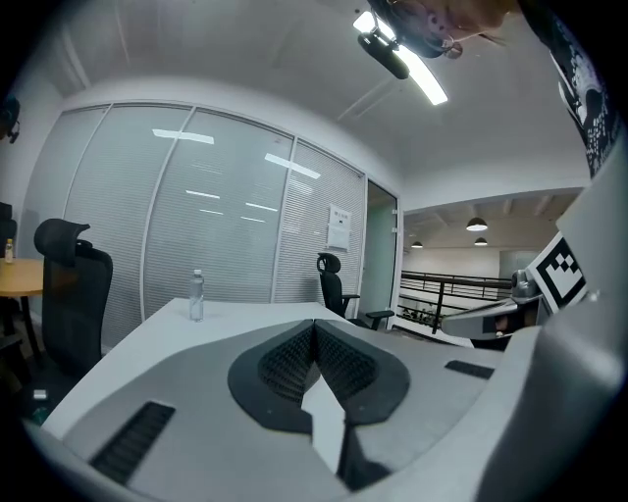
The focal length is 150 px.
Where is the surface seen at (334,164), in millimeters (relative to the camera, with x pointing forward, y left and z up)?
(1658, -275, 1053)

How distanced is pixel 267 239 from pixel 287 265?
298mm

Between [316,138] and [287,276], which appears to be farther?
[316,138]

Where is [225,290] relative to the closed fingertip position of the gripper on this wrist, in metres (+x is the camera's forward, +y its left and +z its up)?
(0.956, 0.700, -0.276)

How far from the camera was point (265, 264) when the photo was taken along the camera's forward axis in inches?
48.70

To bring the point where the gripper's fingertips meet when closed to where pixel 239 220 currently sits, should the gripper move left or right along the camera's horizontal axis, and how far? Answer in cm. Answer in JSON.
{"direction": "left", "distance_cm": 59.9}

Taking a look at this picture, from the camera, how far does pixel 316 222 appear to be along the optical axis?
1507 millimetres

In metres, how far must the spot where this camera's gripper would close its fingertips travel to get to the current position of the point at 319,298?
1.469

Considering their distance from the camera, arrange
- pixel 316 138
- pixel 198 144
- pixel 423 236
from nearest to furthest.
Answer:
pixel 198 144
pixel 316 138
pixel 423 236

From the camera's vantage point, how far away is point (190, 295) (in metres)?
0.525

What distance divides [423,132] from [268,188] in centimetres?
296.4

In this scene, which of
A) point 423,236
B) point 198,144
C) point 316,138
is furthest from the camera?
point 423,236

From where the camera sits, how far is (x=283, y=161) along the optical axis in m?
1.331

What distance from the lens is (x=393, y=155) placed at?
94.11 inches

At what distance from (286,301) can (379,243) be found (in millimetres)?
1728

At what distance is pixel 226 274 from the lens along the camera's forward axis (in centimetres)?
107.6

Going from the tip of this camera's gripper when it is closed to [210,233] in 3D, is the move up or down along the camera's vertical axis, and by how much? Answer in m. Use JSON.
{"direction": "up", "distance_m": 0.178}

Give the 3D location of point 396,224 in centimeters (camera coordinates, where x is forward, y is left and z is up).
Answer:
(234.6, -148.0, 44.9)

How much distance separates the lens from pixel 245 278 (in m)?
1.150

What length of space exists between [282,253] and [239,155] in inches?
38.70

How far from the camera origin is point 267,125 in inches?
48.32

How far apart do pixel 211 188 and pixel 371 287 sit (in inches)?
92.70

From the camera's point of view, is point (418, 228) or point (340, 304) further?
point (418, 228)

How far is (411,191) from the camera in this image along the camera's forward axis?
91.00 inches

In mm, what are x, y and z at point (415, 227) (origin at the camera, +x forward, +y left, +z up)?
(4461, -3574, 754)

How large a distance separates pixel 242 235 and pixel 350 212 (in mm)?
1261

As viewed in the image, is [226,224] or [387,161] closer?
[226,224]
